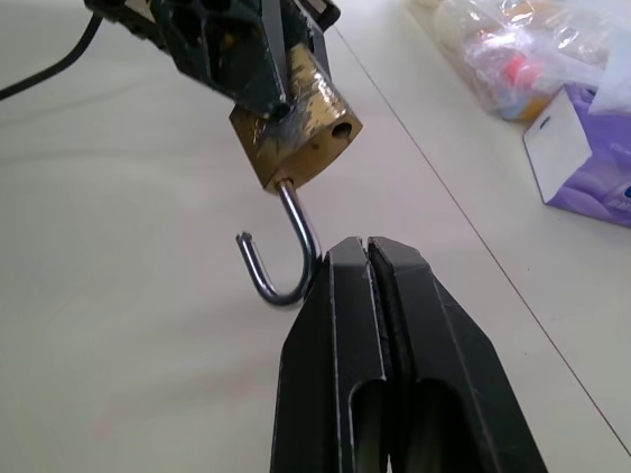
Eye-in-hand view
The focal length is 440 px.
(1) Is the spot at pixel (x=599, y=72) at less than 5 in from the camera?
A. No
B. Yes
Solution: A
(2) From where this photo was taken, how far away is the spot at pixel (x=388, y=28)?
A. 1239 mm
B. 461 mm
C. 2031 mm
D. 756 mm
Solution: B
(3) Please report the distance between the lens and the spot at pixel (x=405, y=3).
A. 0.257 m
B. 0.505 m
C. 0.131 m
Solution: B
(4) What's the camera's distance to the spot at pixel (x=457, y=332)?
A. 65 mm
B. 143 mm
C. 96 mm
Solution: A
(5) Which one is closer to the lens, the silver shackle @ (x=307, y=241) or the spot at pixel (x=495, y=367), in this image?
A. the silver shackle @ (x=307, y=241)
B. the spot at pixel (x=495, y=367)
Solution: B
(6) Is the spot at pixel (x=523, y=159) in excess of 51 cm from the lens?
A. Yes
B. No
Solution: B
